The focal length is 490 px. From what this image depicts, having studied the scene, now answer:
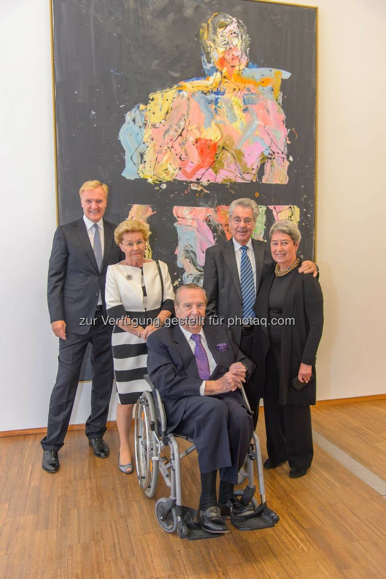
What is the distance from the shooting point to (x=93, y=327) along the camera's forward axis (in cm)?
317

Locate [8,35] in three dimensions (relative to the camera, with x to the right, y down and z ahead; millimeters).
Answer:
(-1227, -1687, 3262)

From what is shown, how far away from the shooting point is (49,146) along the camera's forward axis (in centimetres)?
342

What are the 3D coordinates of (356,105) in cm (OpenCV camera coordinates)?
(132, -149, 396)

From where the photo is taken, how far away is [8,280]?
346 cm

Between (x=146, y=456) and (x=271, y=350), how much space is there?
960mm

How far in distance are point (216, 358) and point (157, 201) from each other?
151 centimetres

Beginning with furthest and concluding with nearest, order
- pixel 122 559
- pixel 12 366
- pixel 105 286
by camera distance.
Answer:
pixel 12 366, pixel 105 286, pixel 122 559

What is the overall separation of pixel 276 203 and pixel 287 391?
160 cm

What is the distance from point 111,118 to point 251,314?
5.65 feet

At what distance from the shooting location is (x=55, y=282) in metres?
3.09

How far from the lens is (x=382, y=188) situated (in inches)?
162

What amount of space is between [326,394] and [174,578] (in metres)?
2.45

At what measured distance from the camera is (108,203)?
3521mm

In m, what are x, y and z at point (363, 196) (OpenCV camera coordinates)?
(1.42, -0.78, 4.09)

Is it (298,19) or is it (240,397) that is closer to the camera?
(240,397)

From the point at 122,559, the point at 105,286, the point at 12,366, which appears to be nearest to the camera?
the point at 122,559

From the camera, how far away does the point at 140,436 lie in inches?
111

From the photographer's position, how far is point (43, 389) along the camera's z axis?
359cm

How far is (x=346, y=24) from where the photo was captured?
12.7 ft

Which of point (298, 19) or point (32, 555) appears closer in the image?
point (32, 555)

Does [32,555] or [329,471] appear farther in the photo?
[329,471]

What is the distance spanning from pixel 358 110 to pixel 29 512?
12.1 ft
